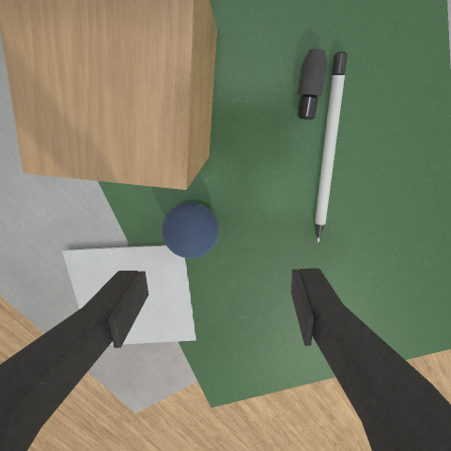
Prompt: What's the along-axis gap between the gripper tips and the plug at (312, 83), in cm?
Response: Approx. 9.5 cm

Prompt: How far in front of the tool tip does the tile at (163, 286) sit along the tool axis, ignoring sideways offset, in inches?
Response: Approx. 4.2 in

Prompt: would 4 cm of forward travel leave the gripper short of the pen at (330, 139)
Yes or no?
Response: Yes

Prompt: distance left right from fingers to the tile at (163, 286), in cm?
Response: 5.4 cm left

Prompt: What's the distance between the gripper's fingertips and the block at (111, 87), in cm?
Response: Approx. 7.7 cm

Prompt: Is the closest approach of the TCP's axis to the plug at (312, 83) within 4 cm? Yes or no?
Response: No

